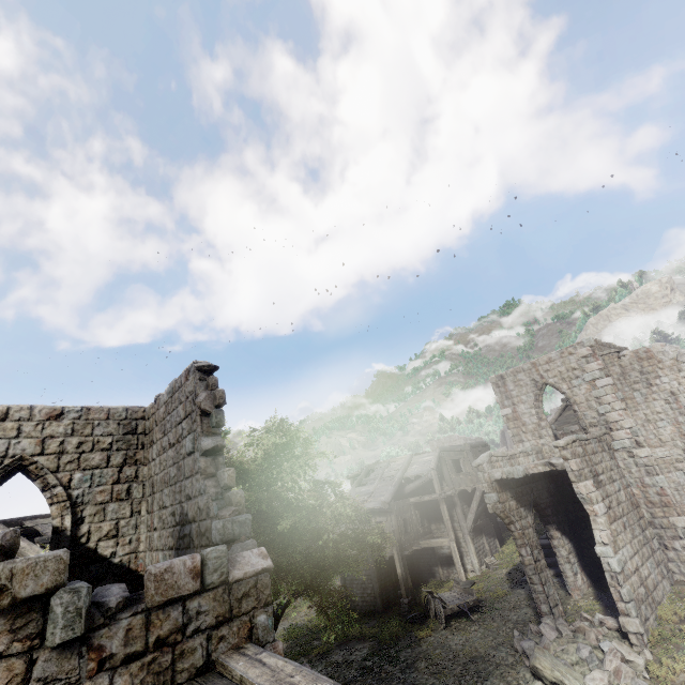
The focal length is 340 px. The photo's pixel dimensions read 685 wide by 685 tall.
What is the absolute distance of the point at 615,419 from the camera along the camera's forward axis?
53.8 feet

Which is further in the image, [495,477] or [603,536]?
[495,477]

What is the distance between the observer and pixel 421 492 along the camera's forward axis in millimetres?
26609

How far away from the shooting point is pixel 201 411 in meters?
7.06

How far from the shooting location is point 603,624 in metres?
12.4

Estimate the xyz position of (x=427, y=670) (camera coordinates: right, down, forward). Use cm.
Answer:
(338, 1304, 1362)

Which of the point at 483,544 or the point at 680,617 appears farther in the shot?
the point at 483,544

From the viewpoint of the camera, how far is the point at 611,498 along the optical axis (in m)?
14.2

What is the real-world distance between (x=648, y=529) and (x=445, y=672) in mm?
10503

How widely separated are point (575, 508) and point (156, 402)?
19.9 meters

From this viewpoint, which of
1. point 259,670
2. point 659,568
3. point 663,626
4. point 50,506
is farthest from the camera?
point 659,568

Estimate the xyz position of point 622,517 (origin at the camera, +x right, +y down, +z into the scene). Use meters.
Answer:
(11.42, 7.14, 13.97)

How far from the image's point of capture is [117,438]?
921cm

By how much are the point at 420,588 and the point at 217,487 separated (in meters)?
25.6

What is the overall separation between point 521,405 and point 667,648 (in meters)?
11.0

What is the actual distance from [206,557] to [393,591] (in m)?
23.7

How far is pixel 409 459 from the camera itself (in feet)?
88.7

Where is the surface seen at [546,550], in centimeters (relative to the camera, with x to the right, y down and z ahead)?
(1177, 1201, 1977)

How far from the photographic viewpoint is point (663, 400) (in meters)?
15.5

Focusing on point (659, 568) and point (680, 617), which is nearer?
point (680, 617)

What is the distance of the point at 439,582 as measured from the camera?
2372 centimetres

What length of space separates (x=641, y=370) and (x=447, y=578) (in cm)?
1844

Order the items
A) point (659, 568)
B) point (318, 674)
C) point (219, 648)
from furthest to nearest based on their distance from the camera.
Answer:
point (659, 568), point (219, 648), point (318, 674)
